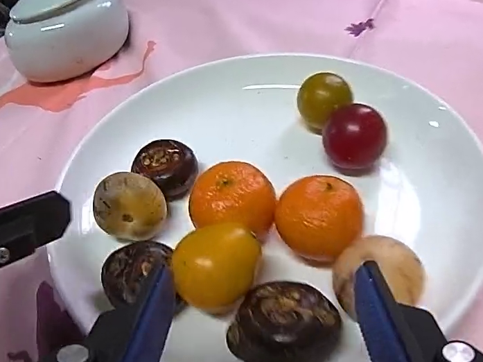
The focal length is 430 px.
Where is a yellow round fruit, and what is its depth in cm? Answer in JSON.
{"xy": [215, 263], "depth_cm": 17.9}
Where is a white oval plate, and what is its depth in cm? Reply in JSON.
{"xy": [431, 191], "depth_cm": 24.1}
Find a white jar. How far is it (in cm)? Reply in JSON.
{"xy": [69, 23], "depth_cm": 36.0}
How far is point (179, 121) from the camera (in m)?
0.306
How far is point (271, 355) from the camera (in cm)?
16.0
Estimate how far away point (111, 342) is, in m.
0.083
